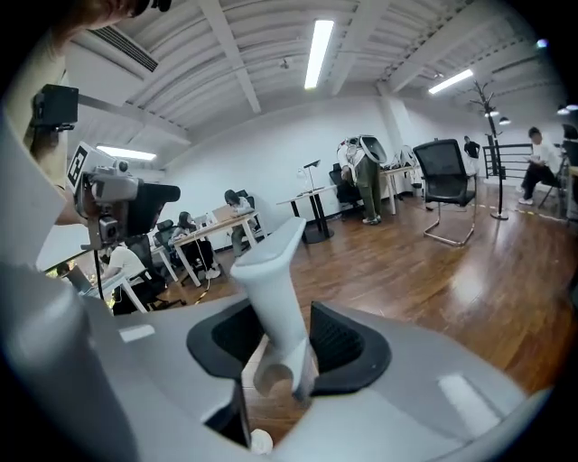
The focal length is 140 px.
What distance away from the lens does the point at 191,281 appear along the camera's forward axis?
6.400ft

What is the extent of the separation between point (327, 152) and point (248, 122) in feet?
5.701

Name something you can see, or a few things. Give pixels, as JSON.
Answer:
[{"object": "dustpan", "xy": [274, 280]}]

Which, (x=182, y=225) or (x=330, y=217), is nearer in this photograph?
(x=182, y=225)

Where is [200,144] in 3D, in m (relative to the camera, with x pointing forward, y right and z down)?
(2.385, -1.994, -1.819)

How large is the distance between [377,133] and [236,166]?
319.7 cm

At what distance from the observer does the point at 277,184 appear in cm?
269.5

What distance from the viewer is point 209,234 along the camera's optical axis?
1491mm

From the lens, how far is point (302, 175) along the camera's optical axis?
2.020 metres

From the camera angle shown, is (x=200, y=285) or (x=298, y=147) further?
(x=298, y=147)

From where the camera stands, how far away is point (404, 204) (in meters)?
2.238

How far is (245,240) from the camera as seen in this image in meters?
2.562

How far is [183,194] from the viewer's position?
105.58 inches

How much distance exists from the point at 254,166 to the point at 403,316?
3.013m

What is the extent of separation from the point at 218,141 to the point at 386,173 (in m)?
3.248

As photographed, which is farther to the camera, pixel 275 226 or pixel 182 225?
pixel 275 226

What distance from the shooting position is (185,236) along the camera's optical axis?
1549mm

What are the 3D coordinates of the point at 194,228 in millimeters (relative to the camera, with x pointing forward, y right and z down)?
(1945, -1567, 17)
